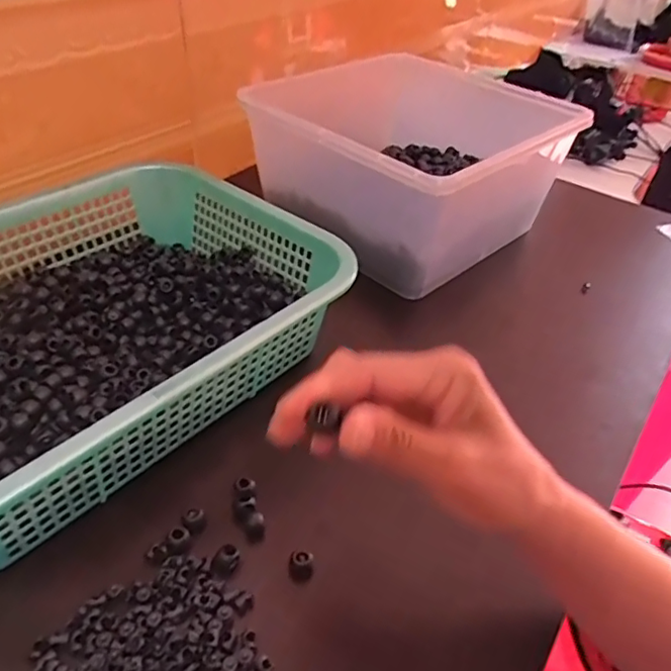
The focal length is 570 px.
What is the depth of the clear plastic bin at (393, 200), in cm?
70.7
